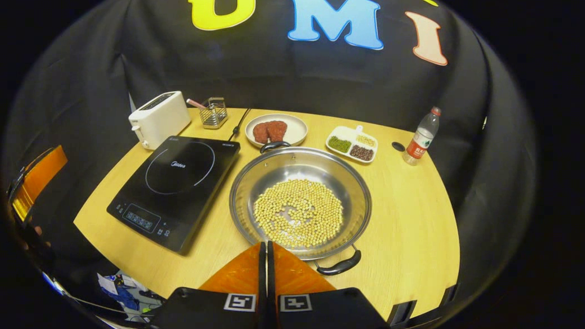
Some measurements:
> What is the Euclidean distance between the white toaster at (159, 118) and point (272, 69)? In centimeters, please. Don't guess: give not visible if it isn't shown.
about 46.8 centimetres
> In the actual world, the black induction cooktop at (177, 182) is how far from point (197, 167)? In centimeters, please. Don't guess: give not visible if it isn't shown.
about 6.6 centimetres
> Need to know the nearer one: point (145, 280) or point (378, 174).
point (145, 280)
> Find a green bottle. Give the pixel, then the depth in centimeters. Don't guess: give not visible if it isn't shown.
not visible
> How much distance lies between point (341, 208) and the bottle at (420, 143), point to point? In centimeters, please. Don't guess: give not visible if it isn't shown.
about 36.5 centimetres
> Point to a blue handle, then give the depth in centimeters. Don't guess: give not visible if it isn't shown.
not visible
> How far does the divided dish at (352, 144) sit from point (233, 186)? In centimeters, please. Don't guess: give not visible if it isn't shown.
about 40.6 centimetres
